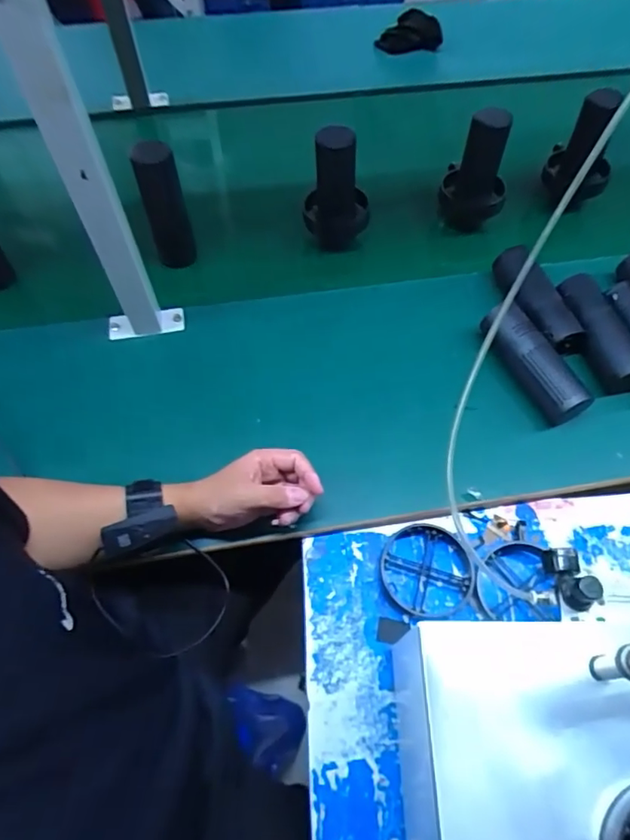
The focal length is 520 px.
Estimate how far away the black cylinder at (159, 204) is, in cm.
72.1
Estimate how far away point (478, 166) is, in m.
0.73
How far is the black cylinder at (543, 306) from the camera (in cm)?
70.2
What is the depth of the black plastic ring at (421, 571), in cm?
57.1
